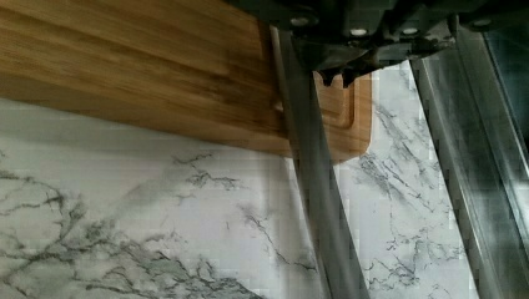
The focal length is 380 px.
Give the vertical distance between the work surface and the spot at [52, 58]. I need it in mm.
It's 18 mm up.

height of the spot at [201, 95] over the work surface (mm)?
Its height is 19 mm.

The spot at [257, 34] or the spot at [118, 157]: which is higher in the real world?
It's the spot at [257, 34].

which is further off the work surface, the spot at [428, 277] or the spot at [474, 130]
The spot at [474, 130] is higher.

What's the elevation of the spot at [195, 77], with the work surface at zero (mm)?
It's 19 mm up.

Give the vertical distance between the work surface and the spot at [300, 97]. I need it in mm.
Its height is 35 mm.

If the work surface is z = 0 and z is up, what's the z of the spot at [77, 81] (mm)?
It's 18 mm up.

